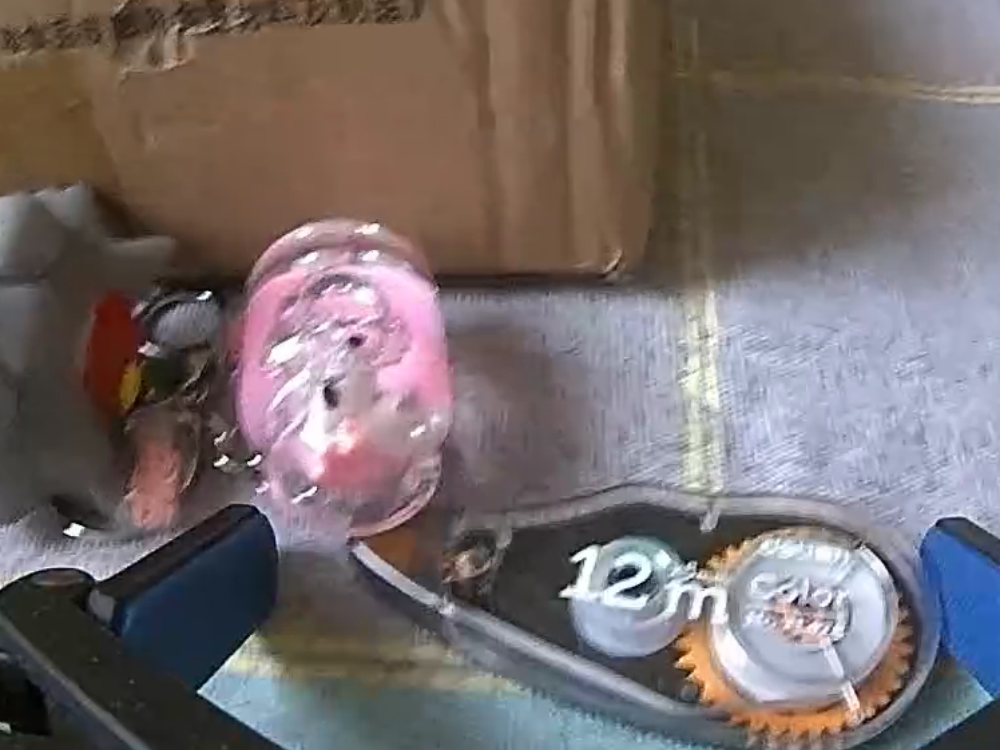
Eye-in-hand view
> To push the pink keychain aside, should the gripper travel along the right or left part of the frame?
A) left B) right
A)
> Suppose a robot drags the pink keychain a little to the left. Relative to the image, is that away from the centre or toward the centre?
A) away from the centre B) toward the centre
A)
